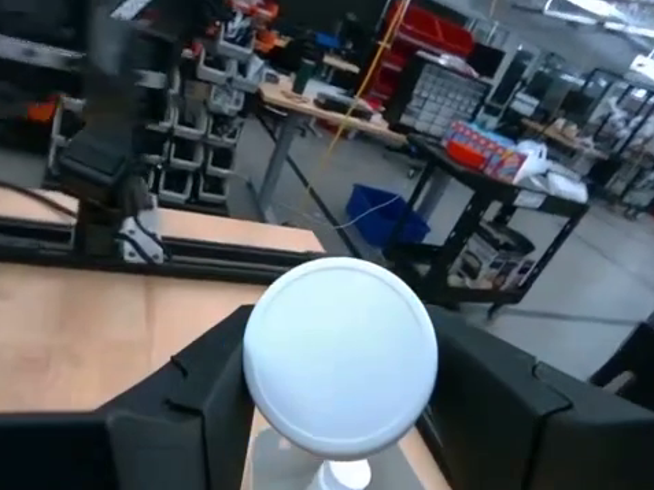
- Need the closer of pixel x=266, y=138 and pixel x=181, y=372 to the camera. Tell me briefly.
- Of pixel x=266, y=138 and pixel x=181, y=372, the camera is closer to pixel x=181, y=372.
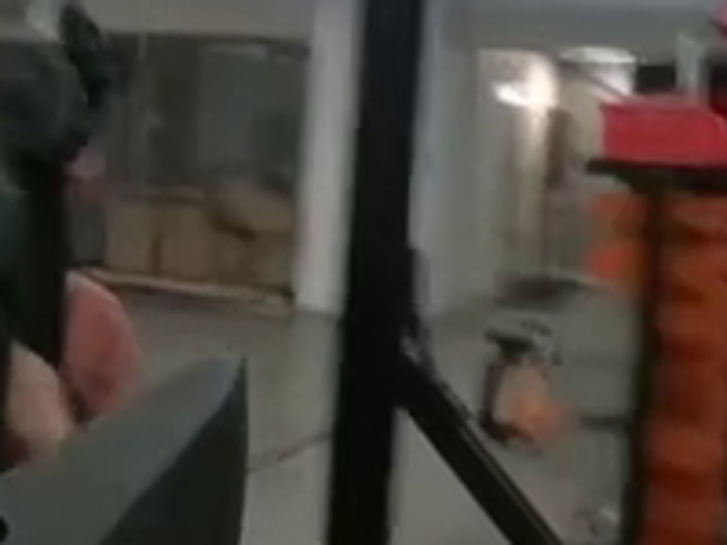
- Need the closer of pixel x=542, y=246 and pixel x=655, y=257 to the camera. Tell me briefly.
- Of pixel x=542, y=246 and pixel x=655, y=257, the camera is closer to pixel x=655, y=257.
